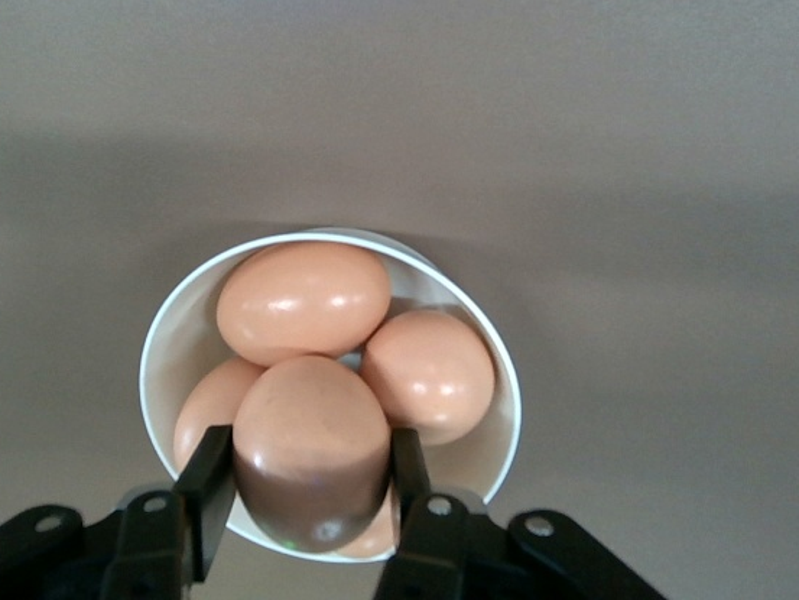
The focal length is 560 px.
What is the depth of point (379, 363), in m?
0.179
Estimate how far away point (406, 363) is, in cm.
17.6
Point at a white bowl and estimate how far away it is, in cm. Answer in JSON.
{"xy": [182, 347], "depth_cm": 19.6}
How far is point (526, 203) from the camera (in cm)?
19.2
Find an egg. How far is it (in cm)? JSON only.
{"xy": [305, 297], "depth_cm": 17.5}
